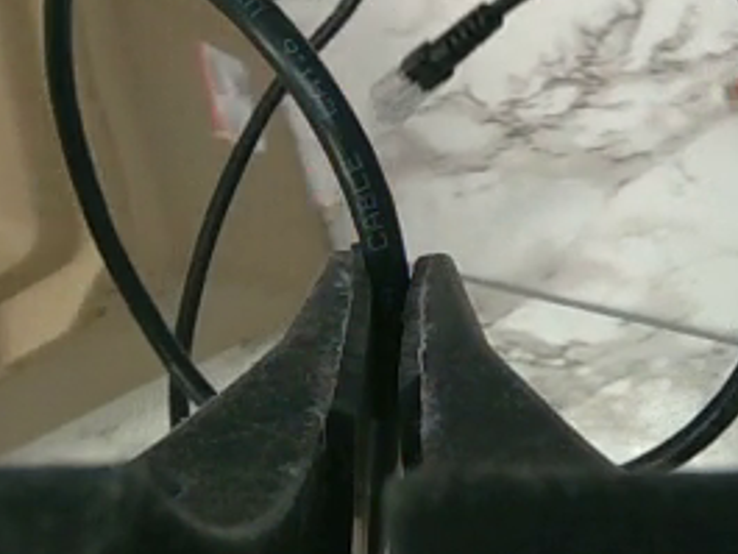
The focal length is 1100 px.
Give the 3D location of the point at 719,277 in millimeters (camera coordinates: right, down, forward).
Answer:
(150, 0, 460)

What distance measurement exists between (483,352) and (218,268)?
1.221 ft

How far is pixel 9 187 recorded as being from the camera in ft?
1.274

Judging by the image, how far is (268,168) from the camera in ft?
1.781

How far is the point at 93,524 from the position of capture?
1.47 inches

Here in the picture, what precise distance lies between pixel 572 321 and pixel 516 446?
16.56 inches

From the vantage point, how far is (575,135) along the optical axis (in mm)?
503

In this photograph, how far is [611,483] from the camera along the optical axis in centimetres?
3.4

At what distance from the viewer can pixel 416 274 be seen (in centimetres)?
13.4

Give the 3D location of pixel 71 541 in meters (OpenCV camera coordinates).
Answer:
(-0.009, 0.008, 0.036)

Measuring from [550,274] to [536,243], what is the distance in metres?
0.016

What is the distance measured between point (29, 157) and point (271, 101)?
163 millimetres

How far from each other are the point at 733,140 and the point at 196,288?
0.774ft

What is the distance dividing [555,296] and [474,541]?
0.475 m

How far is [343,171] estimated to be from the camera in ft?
0.434

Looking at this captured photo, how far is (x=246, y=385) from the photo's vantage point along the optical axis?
100 millimetres

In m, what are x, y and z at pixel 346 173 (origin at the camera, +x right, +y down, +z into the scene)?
(-0.003, -0.013, 0.132)

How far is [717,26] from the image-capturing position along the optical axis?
0.469 meters
